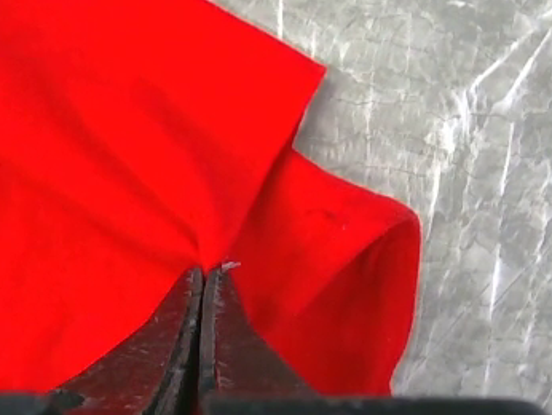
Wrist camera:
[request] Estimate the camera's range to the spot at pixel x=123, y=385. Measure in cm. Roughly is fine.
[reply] 8
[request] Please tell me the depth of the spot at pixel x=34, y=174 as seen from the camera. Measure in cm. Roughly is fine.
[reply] 19
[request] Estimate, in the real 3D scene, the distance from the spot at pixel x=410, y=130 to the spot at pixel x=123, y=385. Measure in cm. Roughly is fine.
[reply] 17
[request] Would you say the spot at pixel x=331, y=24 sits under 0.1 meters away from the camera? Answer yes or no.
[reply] no
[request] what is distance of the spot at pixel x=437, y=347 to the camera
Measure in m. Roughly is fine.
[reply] 0.22
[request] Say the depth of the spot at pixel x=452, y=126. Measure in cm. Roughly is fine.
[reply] 23
